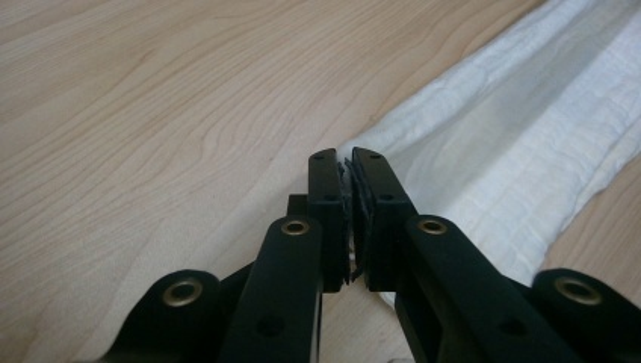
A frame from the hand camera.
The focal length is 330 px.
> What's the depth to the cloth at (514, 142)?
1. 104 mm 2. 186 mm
2.
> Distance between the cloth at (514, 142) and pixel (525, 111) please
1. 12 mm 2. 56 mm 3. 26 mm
3.
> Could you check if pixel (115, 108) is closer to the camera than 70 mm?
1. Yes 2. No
2.
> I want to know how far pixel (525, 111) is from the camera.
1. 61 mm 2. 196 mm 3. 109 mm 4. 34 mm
2.
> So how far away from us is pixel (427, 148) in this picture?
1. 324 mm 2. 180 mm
2.
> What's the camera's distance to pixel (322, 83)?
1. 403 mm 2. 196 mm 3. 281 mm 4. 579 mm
2.
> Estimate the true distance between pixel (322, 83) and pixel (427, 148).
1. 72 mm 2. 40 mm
1.
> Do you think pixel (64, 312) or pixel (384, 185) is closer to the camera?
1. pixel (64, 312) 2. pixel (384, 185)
2.
